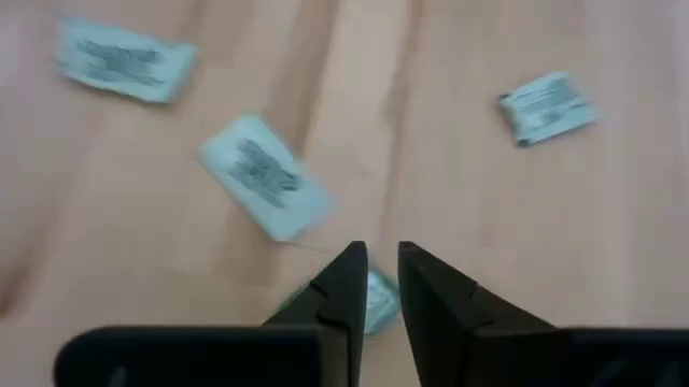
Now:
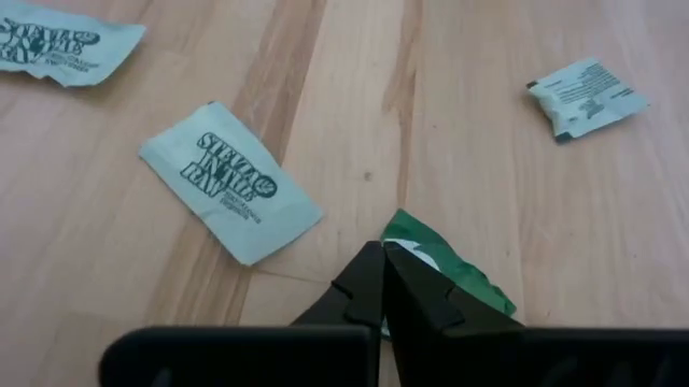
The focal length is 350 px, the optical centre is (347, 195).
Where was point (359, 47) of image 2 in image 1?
[364, 61]
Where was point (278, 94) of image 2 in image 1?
[298, 104]
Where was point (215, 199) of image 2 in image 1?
[253, 191]
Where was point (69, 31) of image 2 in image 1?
[139, 52]
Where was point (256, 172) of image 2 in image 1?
[282, 171]
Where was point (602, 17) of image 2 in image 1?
[580, 28]
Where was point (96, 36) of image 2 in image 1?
[160, 56]
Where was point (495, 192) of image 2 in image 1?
[464, 188]
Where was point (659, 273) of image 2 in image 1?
[581, 253]
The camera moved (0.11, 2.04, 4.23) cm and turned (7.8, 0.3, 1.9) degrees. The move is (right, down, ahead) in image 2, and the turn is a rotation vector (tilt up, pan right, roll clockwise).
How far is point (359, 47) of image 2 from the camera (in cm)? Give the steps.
Same point in image 1: (364, 61)
Lens distortion: small
Without the rotation = (364, 61) rotated by (-7.8, -0.3, -1.9) degrees = (358, 113)
Disparity in y = 113 − 47 = 66 px
Pixels from centre = 113 − 195 = -82 px
Depth = (focal length × move down − pixels from centre × move ahead) / disparity = (350 × 2.04 − (-82) × 4.23) / 66 = (714 − (-346.86)) / 66 = 1060.86 / 66 = 16.1 cm
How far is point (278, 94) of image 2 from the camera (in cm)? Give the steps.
Same point in image 1: (298, 104)
Lens distortion: small
Without the rotation = (298, 104) rotated by (-7.8, -0.3, -1.9) degrees = (295, 155)
Disparity in y = 155 − 94 = 61 px
Pixels from centre = 155 − 195 = -40 px
Depth = (focal length × move down − pixels from centre × move ahead) / disparity = (350 × 2.04 − (-40) × 4.23) / 61 = (714 − (-169.2)) / 61 = 883.2 / 61 = 14.5 cm
